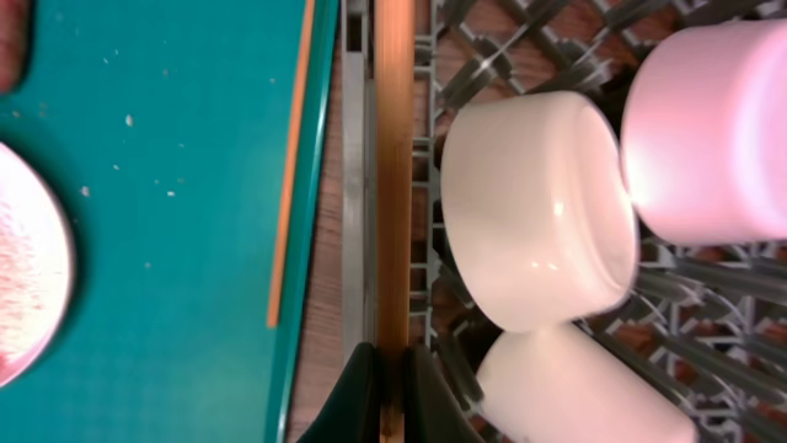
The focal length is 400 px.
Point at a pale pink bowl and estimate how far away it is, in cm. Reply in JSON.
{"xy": [703, 140], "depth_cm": 17.0}
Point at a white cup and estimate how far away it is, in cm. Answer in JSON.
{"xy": [539, 213], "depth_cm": 14.9}
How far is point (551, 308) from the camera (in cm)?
17.2
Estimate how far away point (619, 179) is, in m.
0.20
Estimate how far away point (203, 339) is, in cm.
27.1
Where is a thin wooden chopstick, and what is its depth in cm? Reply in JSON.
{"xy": [299, 90], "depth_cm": 25.8}
